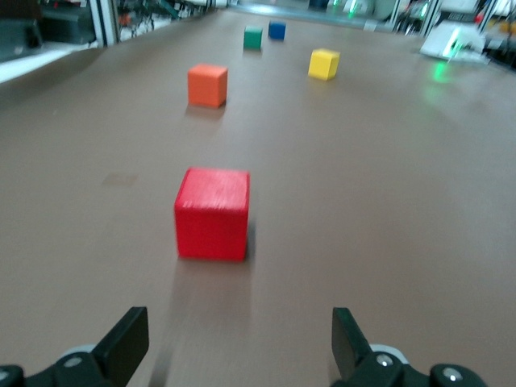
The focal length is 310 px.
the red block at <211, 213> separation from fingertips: 7.0 cm
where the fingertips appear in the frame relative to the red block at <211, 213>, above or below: below
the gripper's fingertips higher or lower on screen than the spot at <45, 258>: lower
